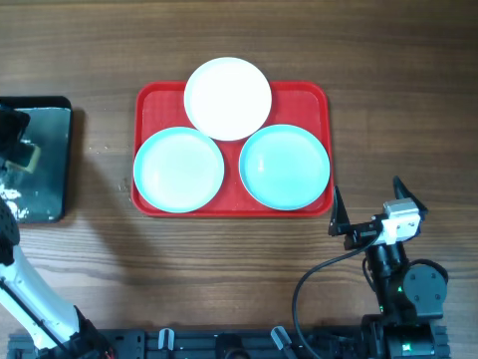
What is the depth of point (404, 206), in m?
0.742
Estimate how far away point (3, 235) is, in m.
0.513
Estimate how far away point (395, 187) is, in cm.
74.3
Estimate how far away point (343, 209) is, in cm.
70.5
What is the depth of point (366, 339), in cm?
69.9
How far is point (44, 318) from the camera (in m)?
0.625
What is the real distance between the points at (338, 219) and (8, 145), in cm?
60.1
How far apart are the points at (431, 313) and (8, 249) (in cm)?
52.7
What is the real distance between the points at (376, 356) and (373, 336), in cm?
2.7
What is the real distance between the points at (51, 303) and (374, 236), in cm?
48.0
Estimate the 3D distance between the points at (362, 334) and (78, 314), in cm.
44.2
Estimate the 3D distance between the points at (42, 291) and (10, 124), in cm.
38.2
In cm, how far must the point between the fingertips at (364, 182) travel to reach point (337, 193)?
5.6
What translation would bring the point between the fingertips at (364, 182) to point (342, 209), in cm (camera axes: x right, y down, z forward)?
-4.9, 4.1, -4.0
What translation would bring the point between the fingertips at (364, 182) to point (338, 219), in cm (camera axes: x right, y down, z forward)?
-5.9, 5.6, -5.1
